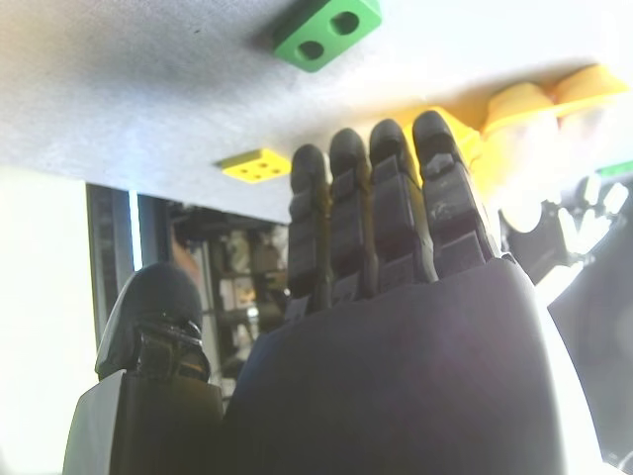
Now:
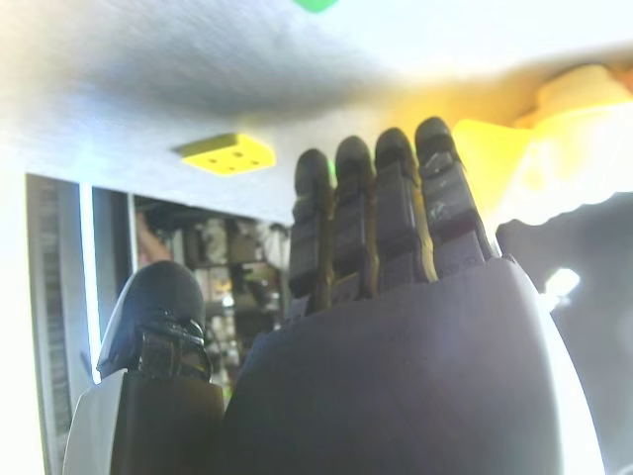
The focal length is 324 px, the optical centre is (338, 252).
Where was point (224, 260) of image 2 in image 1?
[247, 270]
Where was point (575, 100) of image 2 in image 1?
[512, 109]
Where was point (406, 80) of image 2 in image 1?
[384, 104]
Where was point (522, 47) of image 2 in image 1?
[465, 75]
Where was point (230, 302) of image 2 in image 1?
[255, 310]
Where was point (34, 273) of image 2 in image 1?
[94, 273]
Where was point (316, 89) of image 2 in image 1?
[318, 114]
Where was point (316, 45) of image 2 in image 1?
[315, 86]
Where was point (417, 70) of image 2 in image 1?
[390, 97]
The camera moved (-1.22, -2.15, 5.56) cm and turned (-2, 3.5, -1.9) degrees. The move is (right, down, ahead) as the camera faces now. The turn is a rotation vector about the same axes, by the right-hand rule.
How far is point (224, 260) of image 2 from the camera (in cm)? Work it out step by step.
Match in image 1: (247, 270)
Lens distortion: small
With the camera's turn undone = (247, 270) rotated by (2, -3.5, 1.9) degrees = (225, 255)
Parallax in y = 255 − 260 = -5 px, too small to triangulate
Depth ≈ 149.9 cm
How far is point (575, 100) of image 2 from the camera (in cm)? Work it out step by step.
Match in image 1: (512, 109)
Lens distortion: small
With the camera's turn undone = (512, 109) rotated by (2, -3.5, 1.9) degrees = (494, 105)
Parallax in x = 494 − 575 = -81 px
Pixels from centre = 494 − 338 = 156 px
Depth = (focal length × move right − pixels from centre × move ahead) / parallax = (324 × (-1.22) − 156 × 5.56) / (-81) = (-395.28 − 867.36) / (-81) = -1262.64 / (-81) = 15.6 cm
